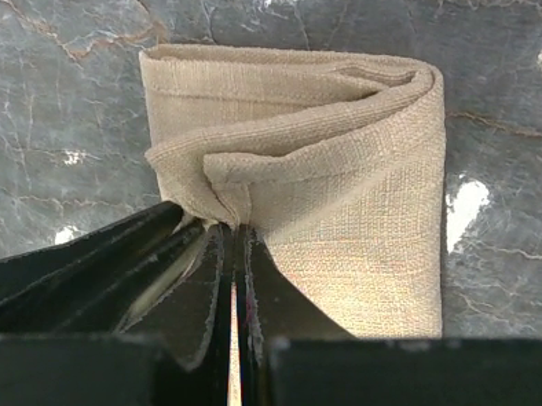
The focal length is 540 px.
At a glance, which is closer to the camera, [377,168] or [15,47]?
[377,168]

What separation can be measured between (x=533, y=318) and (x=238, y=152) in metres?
0.102

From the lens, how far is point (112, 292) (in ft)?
0.441

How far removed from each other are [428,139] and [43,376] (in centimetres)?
12.1

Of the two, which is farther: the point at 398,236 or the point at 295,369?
the point at 398,236

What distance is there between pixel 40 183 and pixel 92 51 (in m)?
0.070

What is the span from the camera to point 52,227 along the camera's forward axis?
22.9cm

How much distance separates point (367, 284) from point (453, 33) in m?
0.075

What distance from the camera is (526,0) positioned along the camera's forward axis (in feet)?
0.413

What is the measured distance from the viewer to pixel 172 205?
0.526 feet

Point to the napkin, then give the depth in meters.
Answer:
(336, 187), 0.146 meters

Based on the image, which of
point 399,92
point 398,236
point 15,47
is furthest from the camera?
point 15,47

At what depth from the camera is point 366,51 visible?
0.145 m

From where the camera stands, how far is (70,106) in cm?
19.2

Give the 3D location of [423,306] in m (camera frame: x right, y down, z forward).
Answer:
(0.046, 0.031, 0.170)

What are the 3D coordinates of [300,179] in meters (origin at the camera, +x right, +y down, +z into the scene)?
(0.008, -0.006, 0.143)

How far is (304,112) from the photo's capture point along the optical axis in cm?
13.8

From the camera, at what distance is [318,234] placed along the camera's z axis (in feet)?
0.515
